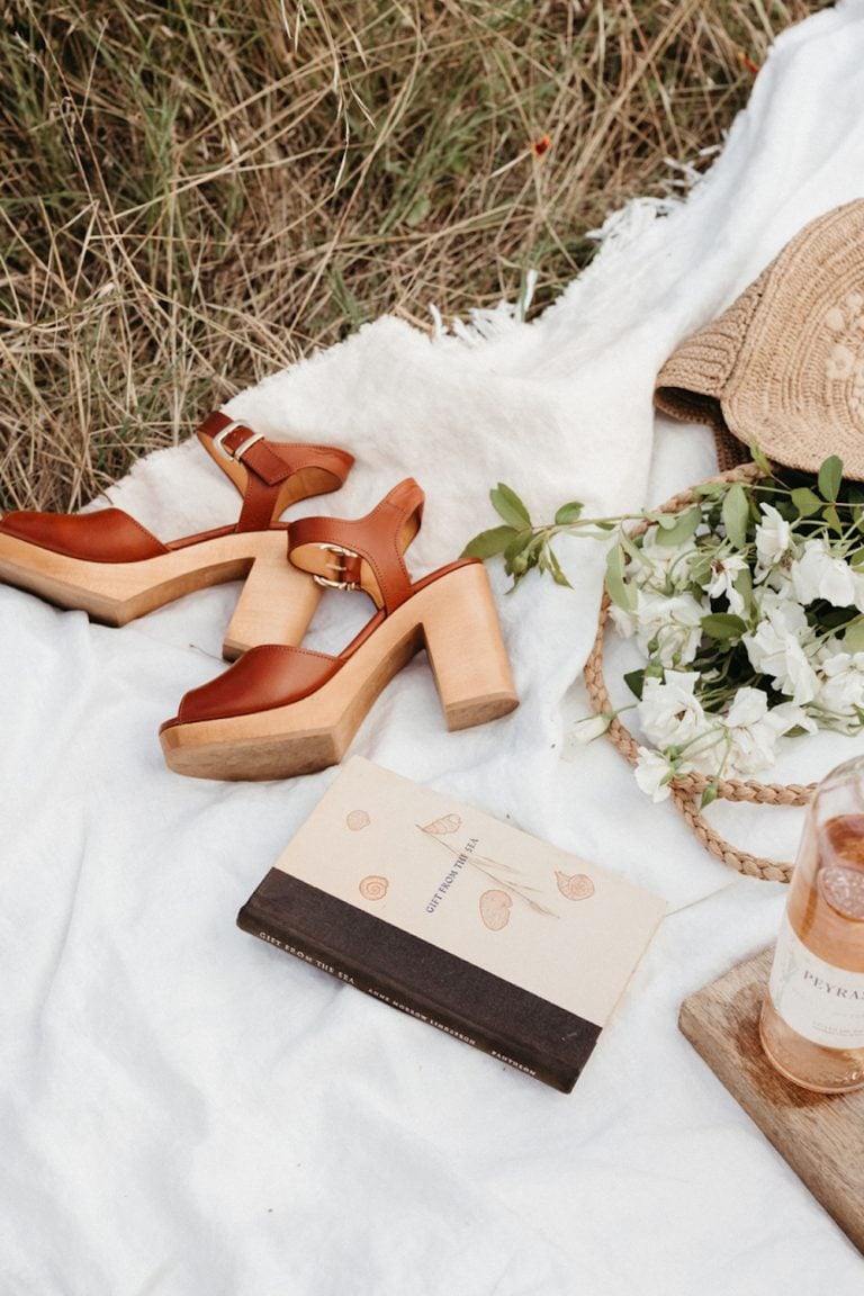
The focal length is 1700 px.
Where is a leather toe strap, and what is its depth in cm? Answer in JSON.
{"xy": [259, 683], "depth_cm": 90.6}
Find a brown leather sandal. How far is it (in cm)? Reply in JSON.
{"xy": [341, 689], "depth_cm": 92.3}
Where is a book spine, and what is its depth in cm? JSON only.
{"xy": [405, 1002], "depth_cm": 82.3}
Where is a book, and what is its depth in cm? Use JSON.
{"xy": [455, 920], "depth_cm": 84.1}
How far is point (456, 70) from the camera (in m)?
1.202
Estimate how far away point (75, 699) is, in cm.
94.3
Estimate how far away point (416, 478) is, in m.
1.037
